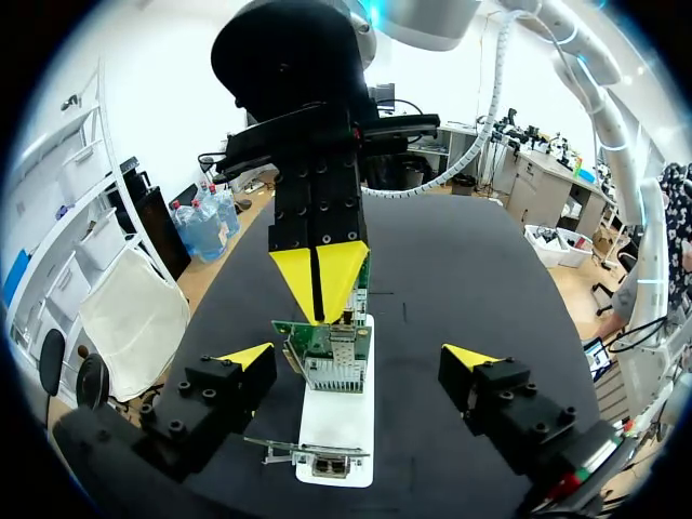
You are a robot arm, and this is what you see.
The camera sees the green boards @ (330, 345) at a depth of 15.8 centimetres.
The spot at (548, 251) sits 129.6 centimetres from the camera.
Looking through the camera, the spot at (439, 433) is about 19.1 centimetres away.
